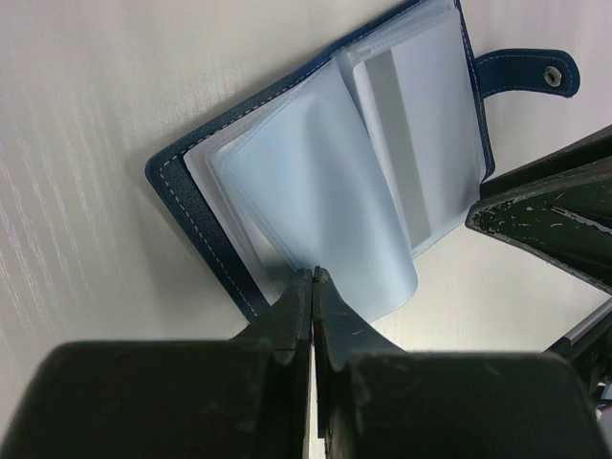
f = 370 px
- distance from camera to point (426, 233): 18cm
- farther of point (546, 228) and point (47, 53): Point (546, 228)
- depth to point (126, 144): 11cm
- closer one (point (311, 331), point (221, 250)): Point (311, 331)
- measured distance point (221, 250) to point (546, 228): 14cm
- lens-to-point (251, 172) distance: 12cm
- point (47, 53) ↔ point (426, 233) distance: 16cm
